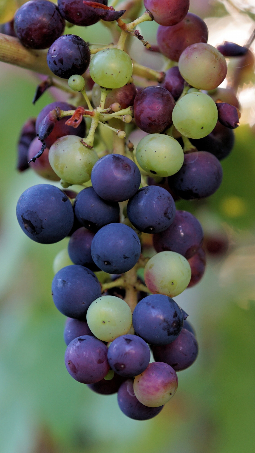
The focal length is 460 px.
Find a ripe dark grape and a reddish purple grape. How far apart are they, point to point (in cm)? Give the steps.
Ripe dark grape: pixel (45, 214), depth ≈ 11.6 cm
Reddish purple grape: pixel (197, 176), depth ≈ 12.9 cm
Difference across the image ≈ 4.2 cm
Depth difference = 12.9 - 11.6 = 1.3 cm
Straight-line distance = sqrt(difference across the image^2 + depth difference^2) = sqrt(4.2^2 + 1.3^2) = 4.4 cm
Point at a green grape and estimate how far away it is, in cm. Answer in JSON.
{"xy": [72, 159], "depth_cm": 12.2}
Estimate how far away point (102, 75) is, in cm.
12.0
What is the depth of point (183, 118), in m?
0.120
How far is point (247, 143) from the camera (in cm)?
17.8
